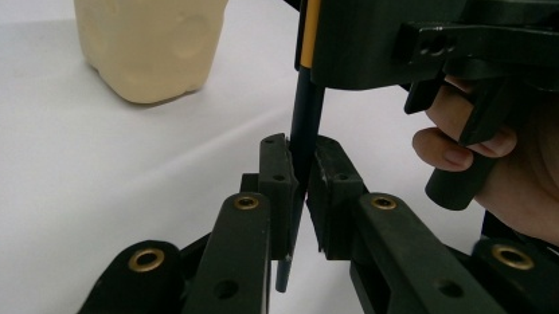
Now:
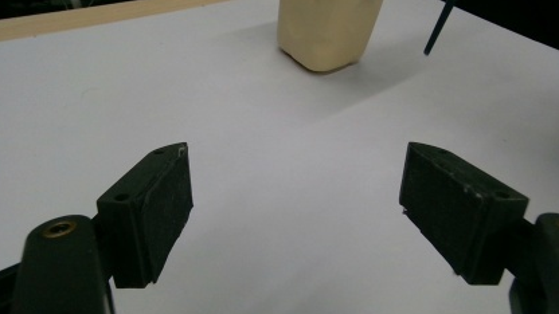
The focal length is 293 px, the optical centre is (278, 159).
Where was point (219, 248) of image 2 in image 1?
out of view
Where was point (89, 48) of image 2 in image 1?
out of view
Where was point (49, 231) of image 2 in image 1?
on the gripper
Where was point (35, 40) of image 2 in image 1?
out of view
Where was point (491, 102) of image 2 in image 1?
[345, 146]
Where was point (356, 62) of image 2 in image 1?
[198, 89]
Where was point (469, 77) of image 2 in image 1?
[327, 114]
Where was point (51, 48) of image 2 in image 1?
out of view
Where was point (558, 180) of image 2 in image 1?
hidden
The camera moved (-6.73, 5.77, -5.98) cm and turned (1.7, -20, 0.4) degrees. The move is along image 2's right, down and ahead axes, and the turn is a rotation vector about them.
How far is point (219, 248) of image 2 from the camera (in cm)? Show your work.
In image 1: out of view, so can't triangulate
Depth by eye ≈ 17.9 cm
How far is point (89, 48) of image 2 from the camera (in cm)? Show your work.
In image 1: out of view, so can't triangulate
Depth by eye ≈ 30.5 cm
